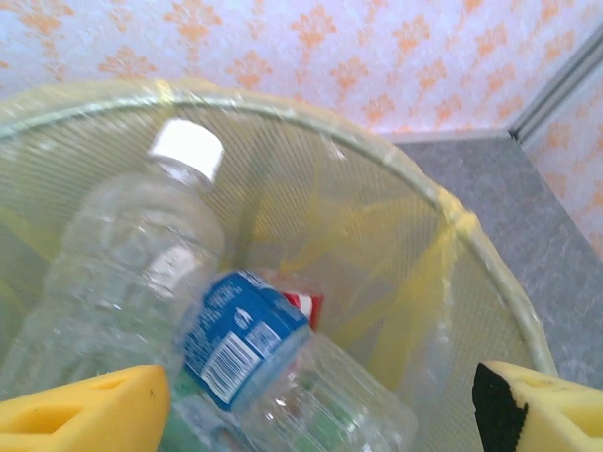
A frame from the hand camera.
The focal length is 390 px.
### Image-space vertical direction needed to move the white-capped bottle at pixel (139,248) onto the blue-labelled bottle at pixel (248,347): up or down?
Down

### Consider the bin at pixel (298,111). Is the white-capped bottle at pixel (139,248) to its right or its left in the image?
Left

### Moving left or right — which one takes the gripper away from the blue-labelled bottle at pixel (248,347)?
Right

### In the photo, which way is toward the bin at pixel (298,111) for the gripper, vertically speaking?
Up

